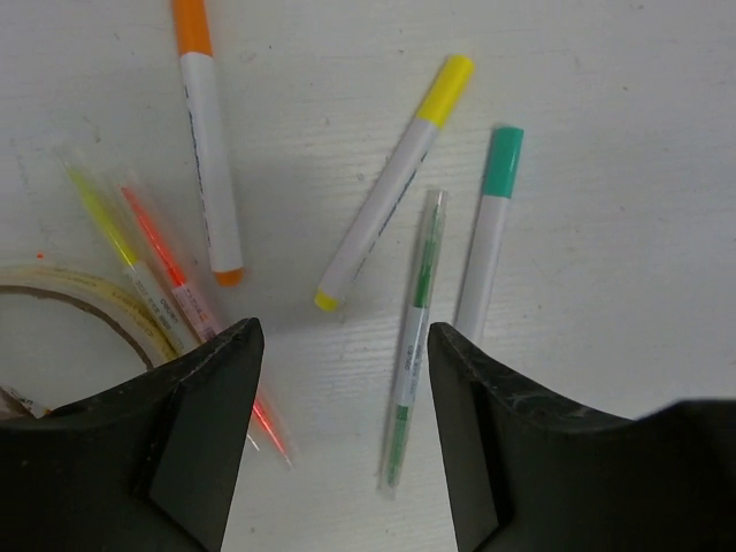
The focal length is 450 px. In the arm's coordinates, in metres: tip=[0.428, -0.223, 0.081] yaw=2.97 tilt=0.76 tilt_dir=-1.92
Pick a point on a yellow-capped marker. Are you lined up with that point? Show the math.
Yellow-capped marker: at (449, 86)
Spot straight below the gripper: (328, 300)
Offset right in the image ≈ 0.051 m
Offset up in the image ≈ 0.091 m
Image right, in the arm's axes = (cos(yaw), sin(yaw)) = (cos(2.97), sin(2.97)) = (-0.985, 0.171)
Image up, in the arm's axes = (-sin(yaw), cos(yaw)) = (-0.171, -0.985)
Move = offset right × image right + offset up × image up = 0.051 × (-0.985, 0.171) + 0.091 × (-0.171, -0.985) = (-0.066, -0.081) m
Target = tip + move = (0.428, -0.223) + (-0.066, -0.081) = (0.362, -0.304) m
Length of the move = √((-0.066)² + (-0.081)²) = 0.104 m
Lined up (within 0.02 m)? 0.104 ≥ 0.02, so no
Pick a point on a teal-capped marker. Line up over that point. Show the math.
Teal-capped marker: at (504, 154)
Spot straight below the gripper: (328, 300)
Offset right in the image ≈ 0.078 m
Offset up in the image ≈ 0.064 m
Image right, in the arm's axes = (cos(yaw), sin(yaw)) = (cos(2.97), sin(2.97)) = (-0.985, 0.171)
Image up, in the arm's axes = (-sin(yaw), cos(yaw)) = (-0.171, -0.985)
Move = offset right × image right + offset up × image up = 0.078 × (-0.985, 0.171) + 0.064 × (-0.171, -0.985) = (-0.088, -0.050) m
Target = tip + move = (0.428, -0.223) + (-0.088, -0.050) = (0.340, -0.273) m
Length of the move = √((-0.088)² + (-0.050)²) = 0.101 m
Lined up to begin with (within 0.02 m)? 0.101 ≥ 0.02, so no
